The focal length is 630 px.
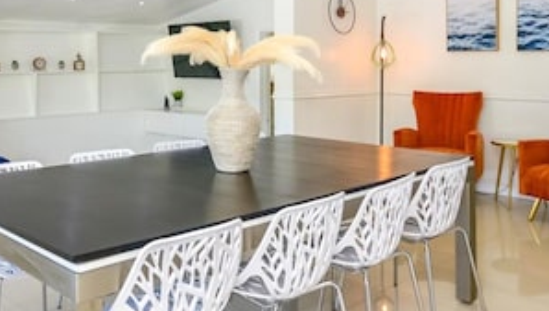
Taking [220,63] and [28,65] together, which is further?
[28,65]

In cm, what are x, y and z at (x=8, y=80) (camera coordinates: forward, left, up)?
(687, 303, 86)

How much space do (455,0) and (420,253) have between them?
9.41ft

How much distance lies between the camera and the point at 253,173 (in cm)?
287

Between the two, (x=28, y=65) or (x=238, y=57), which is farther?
(x=28, y=65)

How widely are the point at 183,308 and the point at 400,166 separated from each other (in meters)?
1.59

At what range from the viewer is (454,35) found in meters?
6.17

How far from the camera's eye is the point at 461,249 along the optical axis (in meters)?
3.38

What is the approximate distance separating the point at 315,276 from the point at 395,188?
0.56 meters

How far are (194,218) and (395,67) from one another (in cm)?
501

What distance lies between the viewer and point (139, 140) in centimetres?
795

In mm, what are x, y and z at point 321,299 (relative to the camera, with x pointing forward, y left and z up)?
(3436, -246, -772)

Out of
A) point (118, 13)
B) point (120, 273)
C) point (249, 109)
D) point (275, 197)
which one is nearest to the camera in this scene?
point (120, 273)

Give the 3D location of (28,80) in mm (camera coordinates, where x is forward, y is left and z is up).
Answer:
(7008, 2844, 873)

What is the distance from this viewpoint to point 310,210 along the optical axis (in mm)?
2233

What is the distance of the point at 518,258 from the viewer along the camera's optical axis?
4.24 m

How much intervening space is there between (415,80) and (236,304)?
3862 millimetres

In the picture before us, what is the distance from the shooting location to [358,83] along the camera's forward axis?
6494mm

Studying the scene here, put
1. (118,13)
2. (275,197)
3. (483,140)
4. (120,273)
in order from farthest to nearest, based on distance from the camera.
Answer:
(118,13)
(483,140)
(275,197)
(120,273)

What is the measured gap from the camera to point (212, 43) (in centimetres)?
285

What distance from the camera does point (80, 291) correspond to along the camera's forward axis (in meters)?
1.65

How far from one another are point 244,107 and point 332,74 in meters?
3.43

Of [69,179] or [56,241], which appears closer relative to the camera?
[56,241]
